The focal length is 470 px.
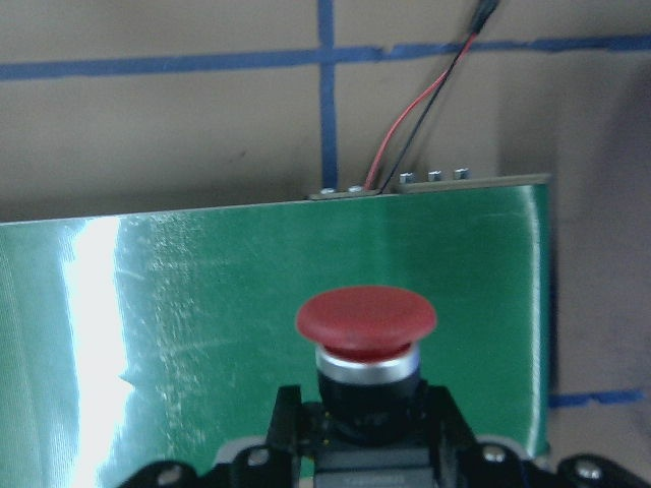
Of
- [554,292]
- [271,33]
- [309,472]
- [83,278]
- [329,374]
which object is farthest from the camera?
[554,292]

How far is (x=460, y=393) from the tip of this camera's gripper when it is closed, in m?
0.116

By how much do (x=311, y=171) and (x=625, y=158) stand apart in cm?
20.8

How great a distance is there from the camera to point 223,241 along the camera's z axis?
0.795 ft

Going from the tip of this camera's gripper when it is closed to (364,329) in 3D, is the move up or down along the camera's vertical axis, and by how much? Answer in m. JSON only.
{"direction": "up", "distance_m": 0.034}

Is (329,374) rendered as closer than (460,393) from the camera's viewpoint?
Yes

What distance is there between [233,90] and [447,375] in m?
0.213

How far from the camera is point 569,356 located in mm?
328

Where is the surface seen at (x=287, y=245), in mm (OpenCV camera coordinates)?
(-21, 1, 244)

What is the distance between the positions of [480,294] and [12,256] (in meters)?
0.242

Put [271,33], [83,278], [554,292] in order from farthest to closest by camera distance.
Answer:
[554,292], [271,33], [83,278]

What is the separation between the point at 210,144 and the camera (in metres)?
0.303

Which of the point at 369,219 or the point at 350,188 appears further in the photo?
the point at 350,188

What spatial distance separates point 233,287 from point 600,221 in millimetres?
246

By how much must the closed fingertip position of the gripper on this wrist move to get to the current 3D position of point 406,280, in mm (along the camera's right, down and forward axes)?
(30, -39, 89)

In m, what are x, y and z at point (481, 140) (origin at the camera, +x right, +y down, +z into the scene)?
(0.100, -0.067, 0.308)

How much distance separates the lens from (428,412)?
0.455 feet

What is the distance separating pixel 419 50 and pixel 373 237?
13.5cm

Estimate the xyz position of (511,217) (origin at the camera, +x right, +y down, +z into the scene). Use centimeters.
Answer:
(9.6, -1.4, 24.7)

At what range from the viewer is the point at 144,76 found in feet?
0.971

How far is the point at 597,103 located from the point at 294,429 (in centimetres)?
29.4

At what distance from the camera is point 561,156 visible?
0.311 meters

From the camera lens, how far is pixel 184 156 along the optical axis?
0.994 ft

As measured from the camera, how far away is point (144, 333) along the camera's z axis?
24.7 cm

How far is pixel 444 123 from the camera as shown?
30.6cm

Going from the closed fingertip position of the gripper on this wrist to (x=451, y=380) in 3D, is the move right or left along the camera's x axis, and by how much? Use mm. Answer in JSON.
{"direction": "right", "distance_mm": 55}
